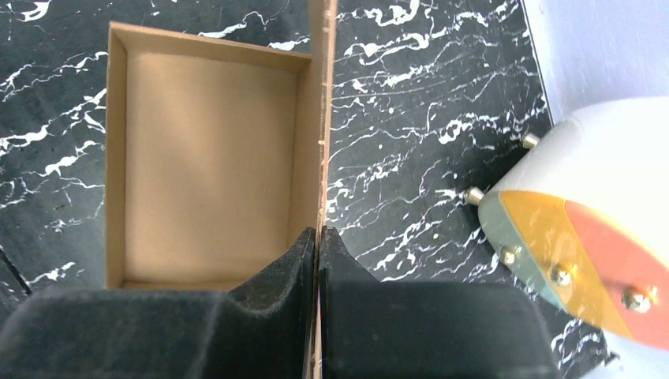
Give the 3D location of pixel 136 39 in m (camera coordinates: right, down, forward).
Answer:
(-0.190, -0.146, 0.322)

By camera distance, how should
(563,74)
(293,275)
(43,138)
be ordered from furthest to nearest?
(563,74) > (43,138) > (293,275)

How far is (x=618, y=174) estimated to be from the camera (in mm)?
318

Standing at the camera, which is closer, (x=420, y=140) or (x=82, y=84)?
(x=82, y=84)

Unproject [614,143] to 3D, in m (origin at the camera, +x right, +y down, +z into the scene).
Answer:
(0.286, -0.051, 0.346)

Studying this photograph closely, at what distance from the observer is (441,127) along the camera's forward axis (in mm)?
472

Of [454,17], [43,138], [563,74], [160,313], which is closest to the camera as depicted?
[160,313]

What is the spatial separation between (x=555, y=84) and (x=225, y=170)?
0.504 metres

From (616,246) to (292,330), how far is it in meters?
0.345

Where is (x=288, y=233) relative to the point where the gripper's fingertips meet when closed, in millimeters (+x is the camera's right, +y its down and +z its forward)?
(-48, 30, 259)

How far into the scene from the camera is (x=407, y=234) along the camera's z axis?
0.475 metres

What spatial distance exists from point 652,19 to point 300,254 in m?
0.519

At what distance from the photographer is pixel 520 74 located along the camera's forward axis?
505mm

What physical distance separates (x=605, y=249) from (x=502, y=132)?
0.778ft

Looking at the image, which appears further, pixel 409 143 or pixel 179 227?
pixel 409 143

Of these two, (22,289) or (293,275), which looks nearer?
(293,275)

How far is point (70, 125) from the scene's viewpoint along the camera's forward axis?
1.103 feet

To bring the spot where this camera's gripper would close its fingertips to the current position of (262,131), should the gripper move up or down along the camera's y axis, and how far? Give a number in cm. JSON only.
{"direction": "up", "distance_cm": 8.8}

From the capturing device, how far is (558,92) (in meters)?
0.525

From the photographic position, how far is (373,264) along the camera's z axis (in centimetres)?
46.4

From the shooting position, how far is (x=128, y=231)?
35.8cm

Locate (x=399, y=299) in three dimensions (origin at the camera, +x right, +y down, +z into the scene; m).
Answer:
(0.006, 0.011, 0.034)

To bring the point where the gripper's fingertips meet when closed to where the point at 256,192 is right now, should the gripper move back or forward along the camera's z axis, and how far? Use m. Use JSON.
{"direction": "forward", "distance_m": 0.246}

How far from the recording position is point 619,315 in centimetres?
37.1

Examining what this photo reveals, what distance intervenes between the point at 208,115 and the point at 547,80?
0.497 m

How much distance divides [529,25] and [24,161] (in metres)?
0.651

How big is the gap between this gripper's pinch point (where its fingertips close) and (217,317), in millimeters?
110
